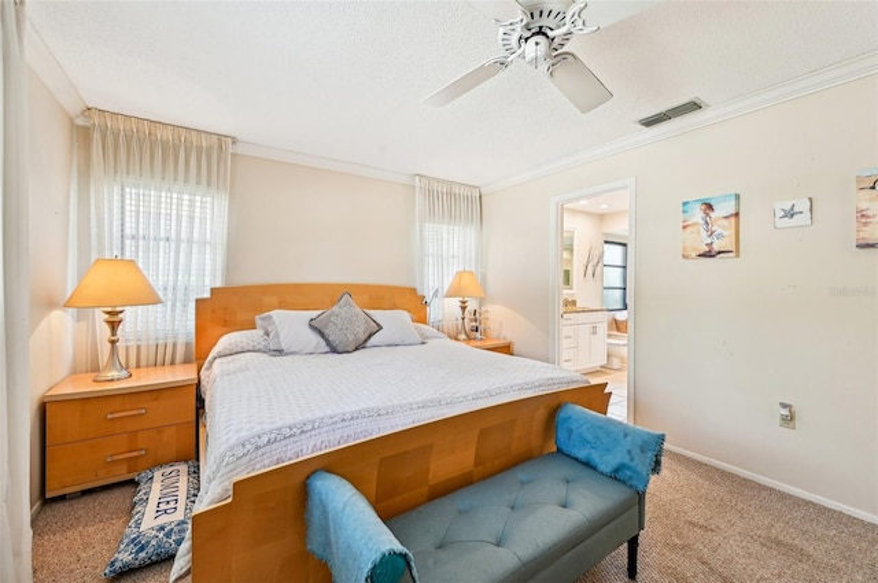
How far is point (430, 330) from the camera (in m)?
3.377
